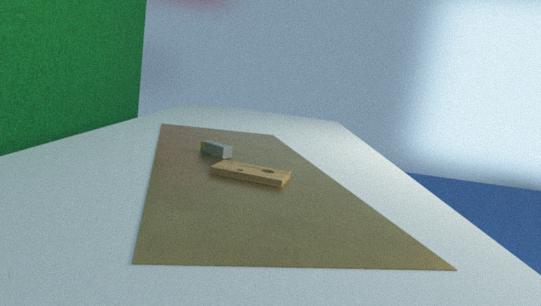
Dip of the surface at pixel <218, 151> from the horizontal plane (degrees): 90°
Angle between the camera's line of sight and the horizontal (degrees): 11°
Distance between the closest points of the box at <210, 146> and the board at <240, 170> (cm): 4.2 centimeters
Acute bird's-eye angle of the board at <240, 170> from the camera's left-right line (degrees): 14°
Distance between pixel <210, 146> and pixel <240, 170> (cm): 12.3 centimeters
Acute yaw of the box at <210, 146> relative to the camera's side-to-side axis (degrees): 39°
